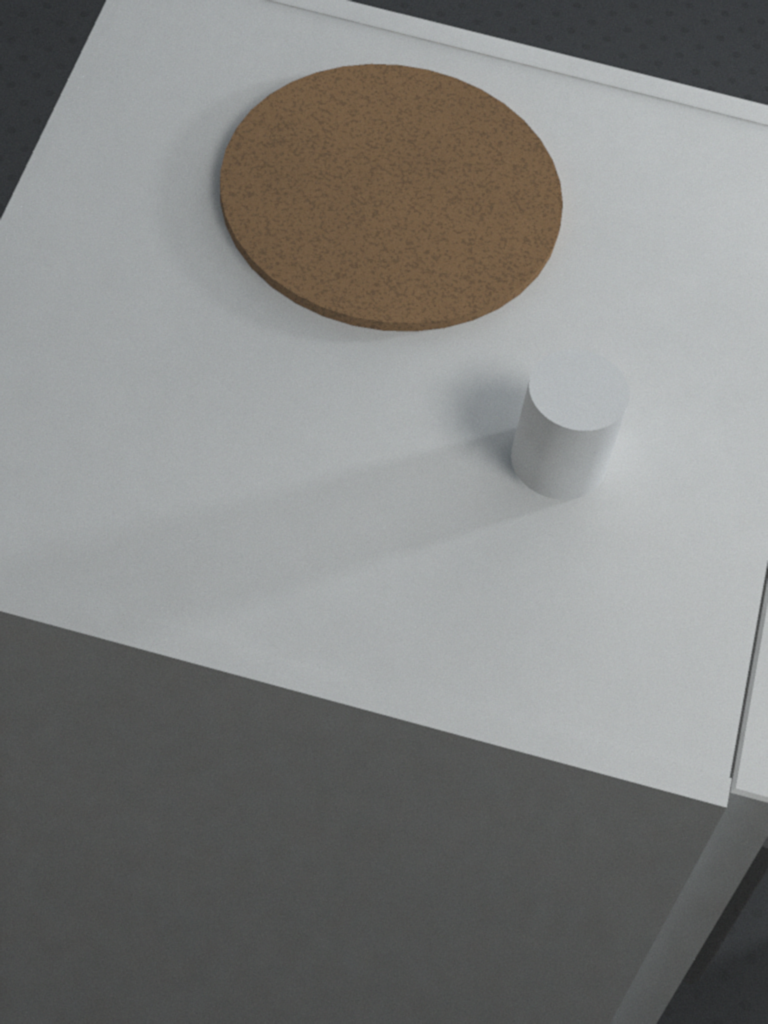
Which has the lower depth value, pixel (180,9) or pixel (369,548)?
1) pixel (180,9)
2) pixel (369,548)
2
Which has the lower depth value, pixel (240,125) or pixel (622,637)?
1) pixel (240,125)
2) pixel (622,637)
2
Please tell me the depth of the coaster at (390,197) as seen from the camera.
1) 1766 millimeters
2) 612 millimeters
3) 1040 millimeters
2
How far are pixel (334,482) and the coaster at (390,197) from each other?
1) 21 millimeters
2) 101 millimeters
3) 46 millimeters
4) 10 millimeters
2
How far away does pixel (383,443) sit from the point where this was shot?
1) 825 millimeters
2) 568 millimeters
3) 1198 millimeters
2
